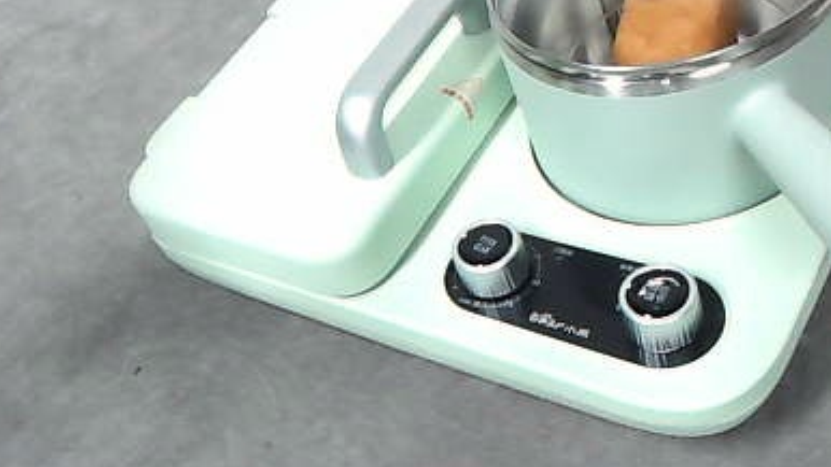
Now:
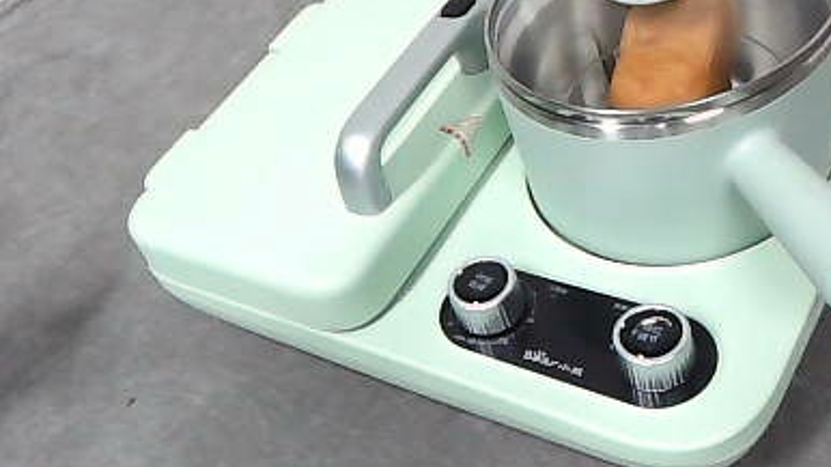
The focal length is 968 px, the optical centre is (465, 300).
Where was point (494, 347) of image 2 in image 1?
[499, 310]
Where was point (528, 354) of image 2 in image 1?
[534, 316]
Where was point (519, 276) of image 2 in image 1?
[524, 238]
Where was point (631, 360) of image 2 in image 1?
[638, 321]
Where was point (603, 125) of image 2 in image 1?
[607, 83]
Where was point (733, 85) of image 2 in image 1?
[738, 39]
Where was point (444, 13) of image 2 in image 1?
out of view
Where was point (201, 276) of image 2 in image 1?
[204, 243]
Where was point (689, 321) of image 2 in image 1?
[696, 281]
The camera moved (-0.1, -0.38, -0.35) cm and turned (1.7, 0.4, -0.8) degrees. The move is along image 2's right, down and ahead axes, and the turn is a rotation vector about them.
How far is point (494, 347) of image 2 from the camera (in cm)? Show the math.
Same point in image 1: (499, 310)
Lens distortion: small
Without the rotation = (499, 310) rotated by (-1.7, -0.4, 0.8) degrees = (492, 339)
Disparity in y = 339 - 347 = -8 px, too small to triangulate
Depth: about 44.5 cm
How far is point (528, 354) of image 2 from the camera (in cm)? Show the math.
Same point in image 1: (534, 316)
Lens distortion: small
Without the rotation = (534, 316) rotated by (-1.7, -0.4, 0.8) degrees = (527, 346)
Disparity in y = 346 - 354 = -8 px, too small to triangulate
Depth: about 43.8 cm
